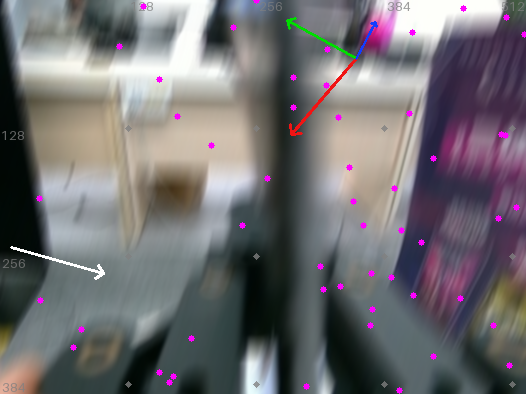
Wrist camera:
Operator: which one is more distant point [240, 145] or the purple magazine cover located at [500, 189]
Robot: point [240, 145]
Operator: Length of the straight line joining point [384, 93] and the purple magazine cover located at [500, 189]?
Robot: 1.32 metres
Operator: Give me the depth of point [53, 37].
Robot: 1.39 metres
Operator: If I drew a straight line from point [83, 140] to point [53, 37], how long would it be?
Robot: 0.46 metres
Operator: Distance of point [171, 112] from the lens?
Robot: 1.34 metres
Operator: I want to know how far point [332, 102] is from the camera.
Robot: 1.42 metres
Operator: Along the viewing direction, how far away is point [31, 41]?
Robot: 1.36 metres
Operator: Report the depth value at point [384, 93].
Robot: 1.41 metres
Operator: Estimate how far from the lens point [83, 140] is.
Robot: 1.34 metres
